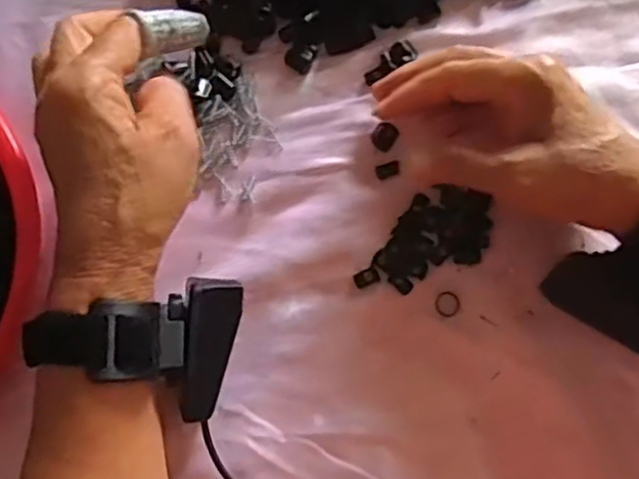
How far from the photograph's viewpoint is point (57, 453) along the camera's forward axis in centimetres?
28.5

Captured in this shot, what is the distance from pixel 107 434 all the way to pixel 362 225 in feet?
0.558

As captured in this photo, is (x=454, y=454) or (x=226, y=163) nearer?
(x=454, y=454)

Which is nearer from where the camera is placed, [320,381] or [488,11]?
[320,381]

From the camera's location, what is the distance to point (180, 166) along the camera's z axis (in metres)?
0.310

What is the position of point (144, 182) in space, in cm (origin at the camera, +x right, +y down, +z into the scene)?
(-7.7, -2.4, 30.0)

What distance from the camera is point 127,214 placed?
0.295m

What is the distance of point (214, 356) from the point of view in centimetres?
33.2

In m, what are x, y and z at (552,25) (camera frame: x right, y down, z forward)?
(0.138, -0.126, 0.389)

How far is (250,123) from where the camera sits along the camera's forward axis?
0.393 meters

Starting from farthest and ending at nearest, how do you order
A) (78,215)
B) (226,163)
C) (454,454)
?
(226,163), (454,454), (78,215)

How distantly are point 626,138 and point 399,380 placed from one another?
166mm

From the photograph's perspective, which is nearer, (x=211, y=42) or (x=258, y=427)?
(x=258, y=427)

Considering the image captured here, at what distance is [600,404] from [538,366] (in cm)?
3.7

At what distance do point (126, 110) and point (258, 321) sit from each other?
0.127 meters

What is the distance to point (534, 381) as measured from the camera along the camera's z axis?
0.336 meters

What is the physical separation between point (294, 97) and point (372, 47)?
5.5 cm

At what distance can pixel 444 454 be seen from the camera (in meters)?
0.337

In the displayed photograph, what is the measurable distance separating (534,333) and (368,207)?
115mm

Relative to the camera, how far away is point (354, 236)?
0.372 meters

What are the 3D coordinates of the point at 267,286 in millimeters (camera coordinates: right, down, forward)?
(-28, 26, 366)

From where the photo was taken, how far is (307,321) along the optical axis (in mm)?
361

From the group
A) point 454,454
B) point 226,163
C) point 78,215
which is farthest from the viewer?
point 226,163
